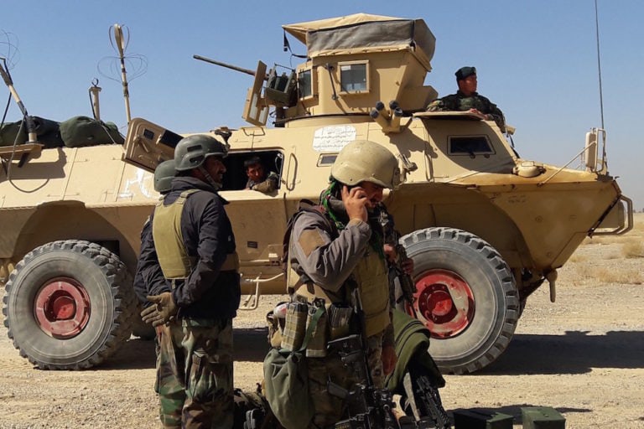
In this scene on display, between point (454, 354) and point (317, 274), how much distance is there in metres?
4.04

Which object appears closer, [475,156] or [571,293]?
[475,156]

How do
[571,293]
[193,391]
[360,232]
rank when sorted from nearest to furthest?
1. [360,232]
2. [193,391]
3. [571,293]

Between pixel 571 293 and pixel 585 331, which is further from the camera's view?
pixel 571 293

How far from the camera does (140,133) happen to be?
771cm

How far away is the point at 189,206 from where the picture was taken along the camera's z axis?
4125 mm

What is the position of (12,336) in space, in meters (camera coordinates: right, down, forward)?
(-3.16, 1.24, 7.85)

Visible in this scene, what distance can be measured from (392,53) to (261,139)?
1.75 meters

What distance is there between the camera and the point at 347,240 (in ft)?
10.5

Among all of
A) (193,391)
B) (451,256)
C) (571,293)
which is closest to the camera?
(193,391)

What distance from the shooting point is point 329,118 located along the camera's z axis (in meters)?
8.07

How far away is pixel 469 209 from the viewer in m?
7.57

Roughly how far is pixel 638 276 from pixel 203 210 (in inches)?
537

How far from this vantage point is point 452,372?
697cm

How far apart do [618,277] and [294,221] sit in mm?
13562

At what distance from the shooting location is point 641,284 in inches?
583

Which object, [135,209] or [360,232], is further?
[135,209]

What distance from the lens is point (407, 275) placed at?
176 inches

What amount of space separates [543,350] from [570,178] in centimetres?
217

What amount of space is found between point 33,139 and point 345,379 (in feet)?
20.4

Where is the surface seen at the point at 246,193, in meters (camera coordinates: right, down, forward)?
(-0.74, -0.20, 7.55)

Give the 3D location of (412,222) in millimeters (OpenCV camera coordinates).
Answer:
(905, 79, 7672)

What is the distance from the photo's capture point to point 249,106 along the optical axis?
888 cm
